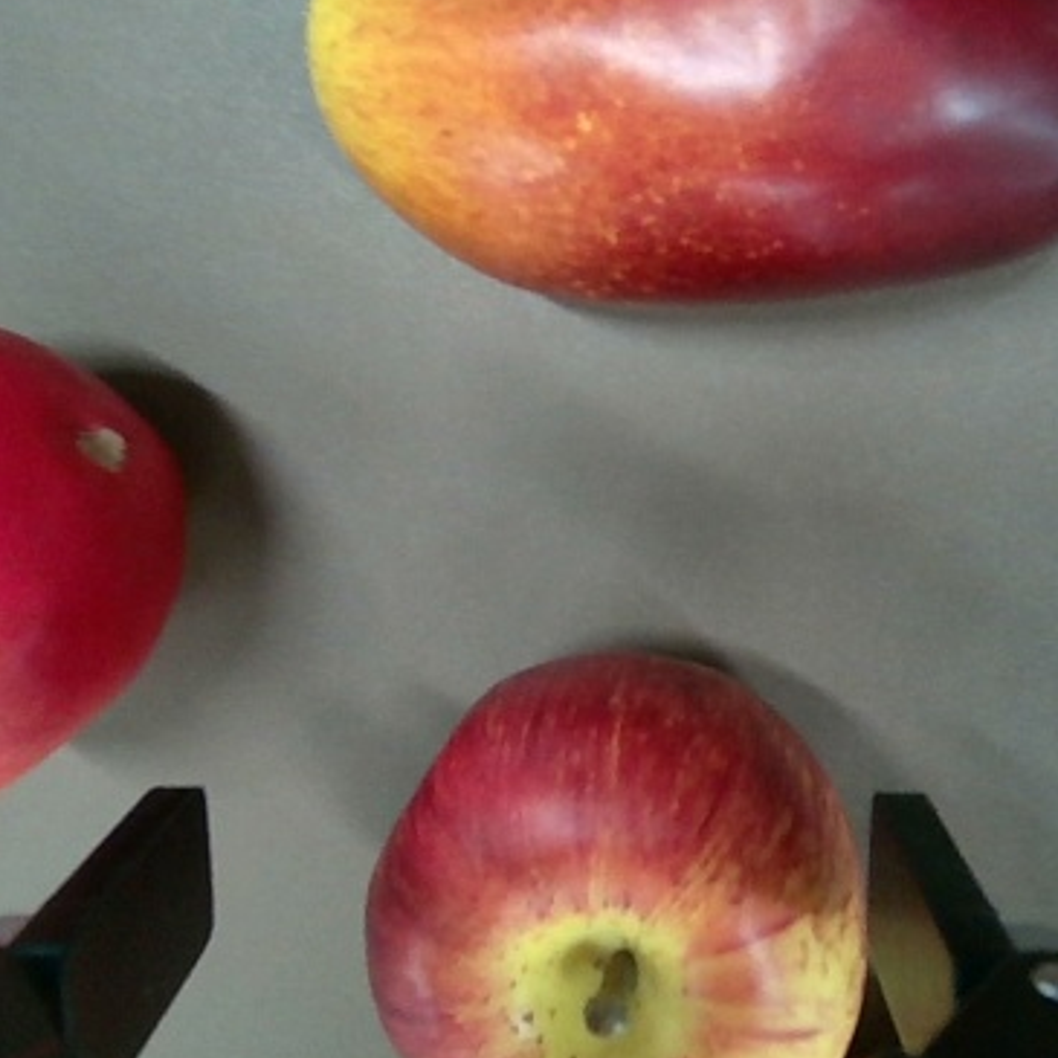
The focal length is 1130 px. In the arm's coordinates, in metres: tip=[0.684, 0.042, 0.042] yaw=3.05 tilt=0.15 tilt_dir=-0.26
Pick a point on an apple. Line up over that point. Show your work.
Apple: at (615, 897)
Where the gripper would land: (538, 854)
Error right in the image ≈ 0.015 m
Error up in the image ≈ 0.003 m
Image right, in the arm's axes = (cos(yaw), sin(yaw)) = (cos(3.05), sin(3.05)) = (-0.996, 0.091)
Image up, in the arm's axes = (-sin(yaw), cos(yaw)) = (-0.091, -0.996)
Move = error right * image right + error up * image up = 0.015 * (-0.996, 0.091) + 0.003 * (-0.091, -0.996) = (-0.015, -0.002) m
New position = tip + move = (0.684, 0.042) + (-0.015, -0.002) = (0.669, 0.040) m
Distance to move = sqrt((-0.015)^2 + (-0.002)^2) = 0.015 m
Lined up before moving (within 0.02 m)? 0.015 < 0.02, so yes
